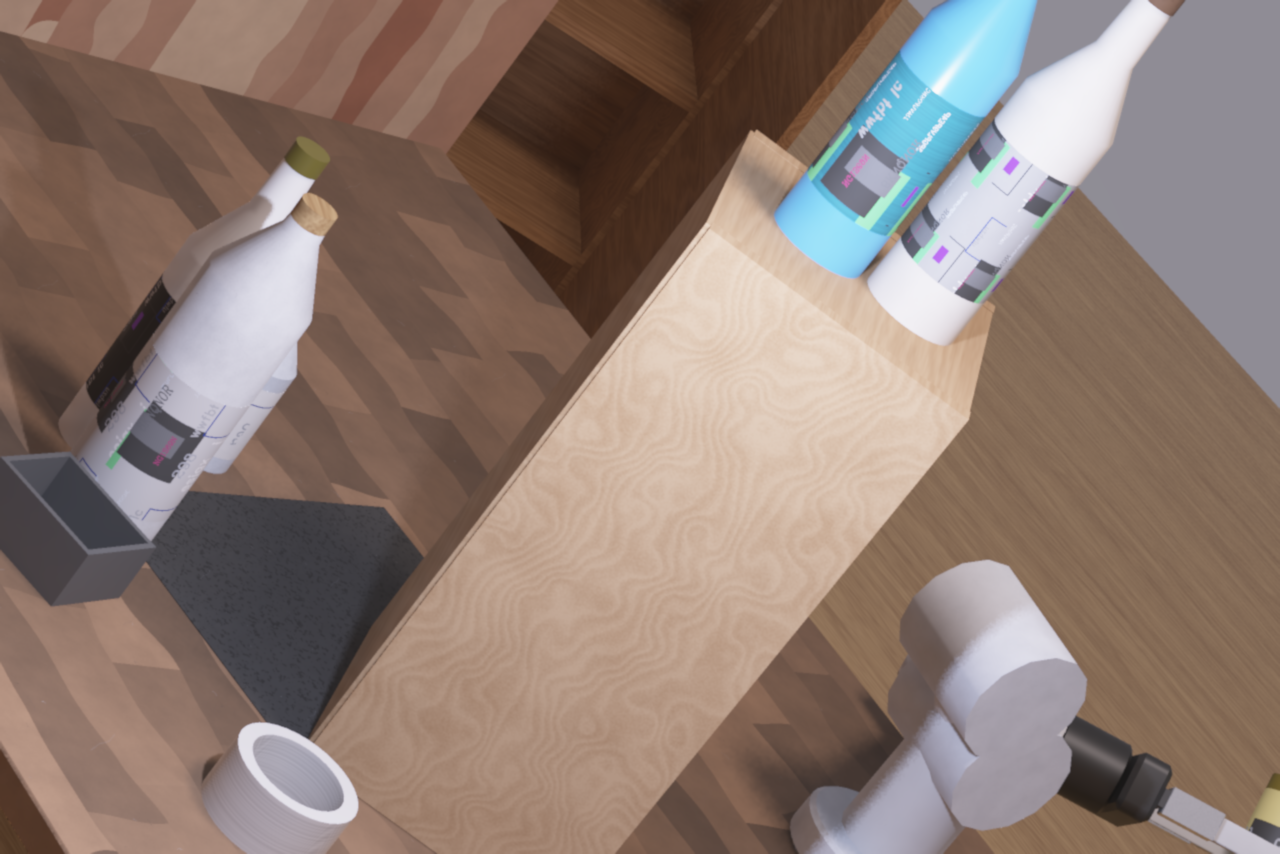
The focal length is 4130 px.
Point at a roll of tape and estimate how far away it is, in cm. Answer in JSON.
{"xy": [278, 793], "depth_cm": 283.6}
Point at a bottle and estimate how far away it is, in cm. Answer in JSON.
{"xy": [205, 365], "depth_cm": 298.3}
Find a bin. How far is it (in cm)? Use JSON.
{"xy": [66, 530], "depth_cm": 294.0}
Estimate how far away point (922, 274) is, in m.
2.900
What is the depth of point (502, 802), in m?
2.987
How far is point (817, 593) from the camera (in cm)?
289.6
